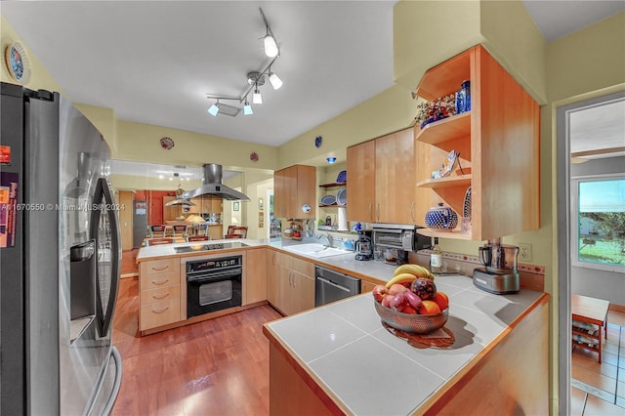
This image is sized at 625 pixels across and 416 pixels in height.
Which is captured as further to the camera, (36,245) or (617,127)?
(617,127)

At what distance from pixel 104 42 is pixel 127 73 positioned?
37 cm

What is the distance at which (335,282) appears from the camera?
86.0 inches

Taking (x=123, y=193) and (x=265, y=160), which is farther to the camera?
(x=123, y=193)

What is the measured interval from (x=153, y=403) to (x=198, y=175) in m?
4.47

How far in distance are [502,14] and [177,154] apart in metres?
3.41

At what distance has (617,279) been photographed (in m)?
2.73

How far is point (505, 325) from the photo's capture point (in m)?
1.00

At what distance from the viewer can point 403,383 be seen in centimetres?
68

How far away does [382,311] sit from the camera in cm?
97

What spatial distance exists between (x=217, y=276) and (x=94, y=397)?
2.08 metres

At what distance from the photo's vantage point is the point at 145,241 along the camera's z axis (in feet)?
12.1

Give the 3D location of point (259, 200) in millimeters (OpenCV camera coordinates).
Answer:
(-1539, -212, 6660)

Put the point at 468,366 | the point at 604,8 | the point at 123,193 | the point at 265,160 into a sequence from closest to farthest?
the point at 468,366, the point at 604,8, the point at 265,160, the point at 123,193

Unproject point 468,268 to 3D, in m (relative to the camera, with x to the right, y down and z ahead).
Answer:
(1.22, 0.47, 1.80)

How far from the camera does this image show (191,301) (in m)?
2.77

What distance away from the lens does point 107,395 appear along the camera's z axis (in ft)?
3.39

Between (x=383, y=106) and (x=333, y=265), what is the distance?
5.21 feet

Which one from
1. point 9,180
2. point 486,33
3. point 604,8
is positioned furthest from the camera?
point 604,8

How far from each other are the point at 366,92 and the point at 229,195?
2327 mm

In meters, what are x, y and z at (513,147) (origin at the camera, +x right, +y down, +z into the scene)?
(1.04, -0.31, 1.19)

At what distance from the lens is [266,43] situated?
53.4 inches

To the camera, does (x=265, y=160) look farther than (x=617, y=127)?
Yes
